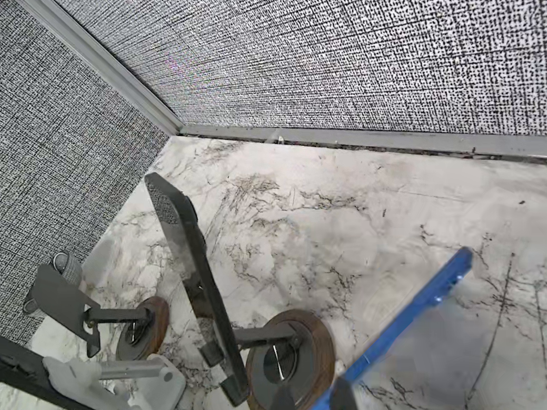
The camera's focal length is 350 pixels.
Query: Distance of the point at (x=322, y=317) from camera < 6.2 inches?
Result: no
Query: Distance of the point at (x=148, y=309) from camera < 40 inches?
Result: yes
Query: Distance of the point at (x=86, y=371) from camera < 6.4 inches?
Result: no
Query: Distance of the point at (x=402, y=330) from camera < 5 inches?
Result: no
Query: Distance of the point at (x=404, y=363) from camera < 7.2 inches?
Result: no
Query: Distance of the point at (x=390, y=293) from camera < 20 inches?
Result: yes
